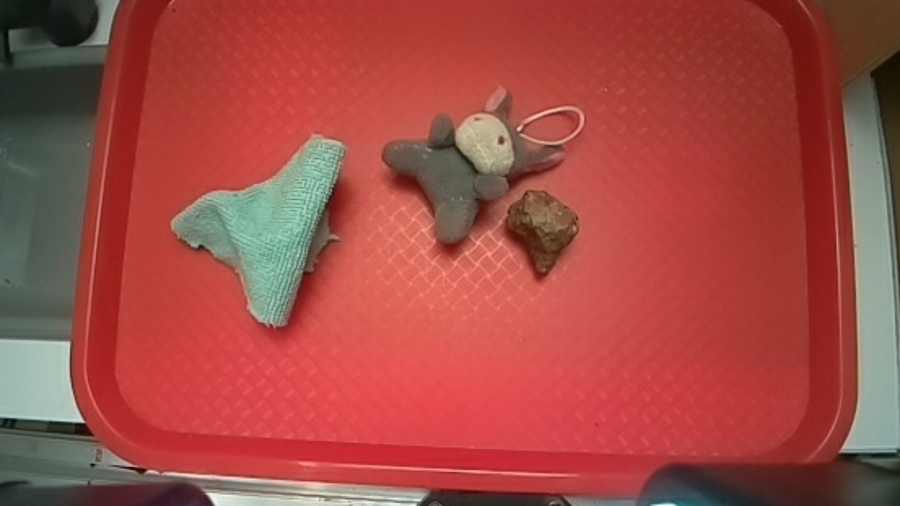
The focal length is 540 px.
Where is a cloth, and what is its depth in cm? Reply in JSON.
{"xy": [262, 222], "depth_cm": 25.9}
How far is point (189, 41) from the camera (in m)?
0.307
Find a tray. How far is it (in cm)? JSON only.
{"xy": [734, 379], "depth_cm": 27.9}
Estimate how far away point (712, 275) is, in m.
0.284
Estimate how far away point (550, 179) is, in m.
0.292
